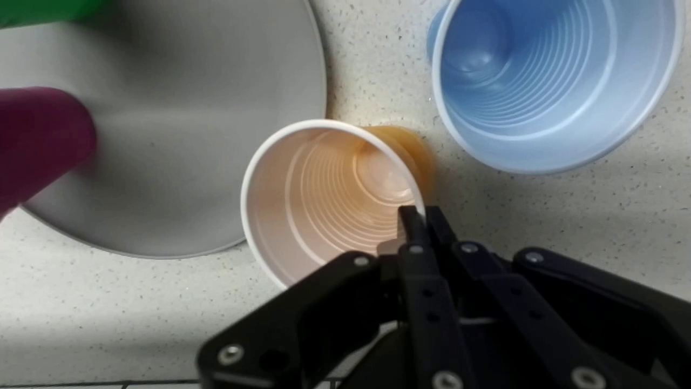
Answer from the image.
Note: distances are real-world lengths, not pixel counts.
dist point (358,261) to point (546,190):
22.4 cm
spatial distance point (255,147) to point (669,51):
23.1 cm
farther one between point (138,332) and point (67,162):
Point (138,332)
